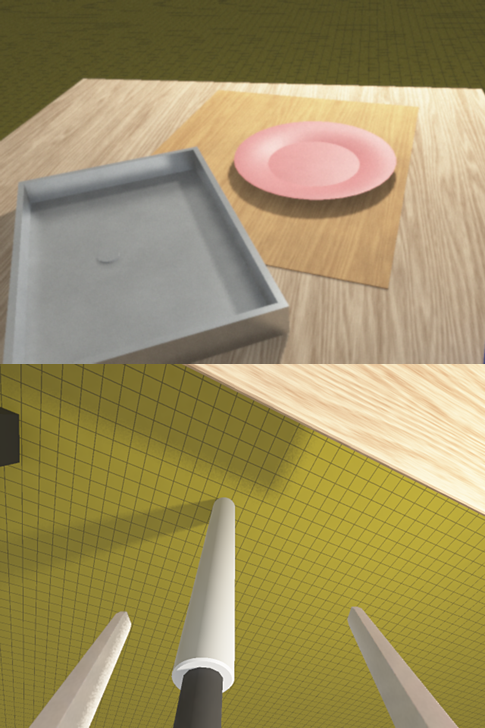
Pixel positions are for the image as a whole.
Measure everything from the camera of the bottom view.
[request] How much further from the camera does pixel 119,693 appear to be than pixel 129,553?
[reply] 50.2 centimetres
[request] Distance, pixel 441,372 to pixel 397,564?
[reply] 113.0 centimetres
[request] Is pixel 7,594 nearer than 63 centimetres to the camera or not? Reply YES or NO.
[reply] NO
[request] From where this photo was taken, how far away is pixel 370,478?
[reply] 93.8 centimetres
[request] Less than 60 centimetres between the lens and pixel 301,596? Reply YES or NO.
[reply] NO
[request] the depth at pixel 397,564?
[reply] 113.8 centimetres
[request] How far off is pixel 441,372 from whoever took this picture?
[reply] 19.3 centimetres
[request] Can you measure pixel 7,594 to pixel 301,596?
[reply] 144.3 centimetres
